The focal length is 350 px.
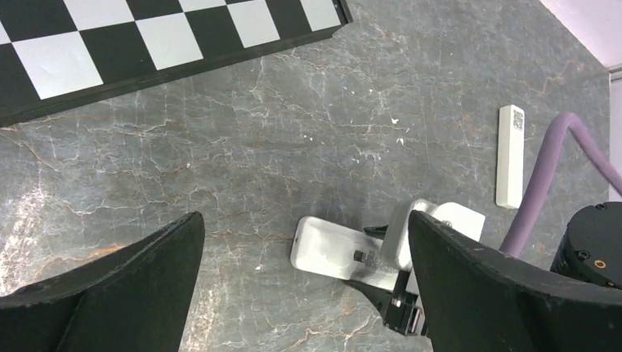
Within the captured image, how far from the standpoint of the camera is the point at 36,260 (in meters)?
0.229

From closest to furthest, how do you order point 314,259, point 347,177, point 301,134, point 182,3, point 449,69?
point 182,3 < point 314,259 < point 301,134 < point 347,177 < point 449,69

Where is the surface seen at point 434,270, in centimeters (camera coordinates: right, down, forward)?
(4.1, 3.2, 11.8)

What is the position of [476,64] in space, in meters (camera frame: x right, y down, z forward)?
(0.239, -0.162, 0.507)

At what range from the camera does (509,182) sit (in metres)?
0.489

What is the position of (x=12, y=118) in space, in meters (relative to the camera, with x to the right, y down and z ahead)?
(-0.181, -0.035, 0.212)

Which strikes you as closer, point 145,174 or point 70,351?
point 70,351

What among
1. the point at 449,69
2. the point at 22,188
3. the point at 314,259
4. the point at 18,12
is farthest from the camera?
the point at 449,69

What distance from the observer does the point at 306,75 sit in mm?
353

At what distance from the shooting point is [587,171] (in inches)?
26.35

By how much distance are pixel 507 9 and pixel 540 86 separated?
0.143 m

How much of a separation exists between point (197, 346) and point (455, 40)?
18.94 inches

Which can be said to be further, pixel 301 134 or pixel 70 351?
pixel 301 134

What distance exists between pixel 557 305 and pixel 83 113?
288 millimetres

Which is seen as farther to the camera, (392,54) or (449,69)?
(449,69)

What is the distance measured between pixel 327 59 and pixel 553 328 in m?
0.341

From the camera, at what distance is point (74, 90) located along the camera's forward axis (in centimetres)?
21.8

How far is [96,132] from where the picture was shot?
0.832 feet

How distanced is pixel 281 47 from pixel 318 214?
0.525ft

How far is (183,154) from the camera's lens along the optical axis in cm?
28.4

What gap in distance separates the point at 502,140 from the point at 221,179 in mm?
416

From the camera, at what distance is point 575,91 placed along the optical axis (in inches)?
26.39

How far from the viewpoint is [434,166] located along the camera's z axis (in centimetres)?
44.0
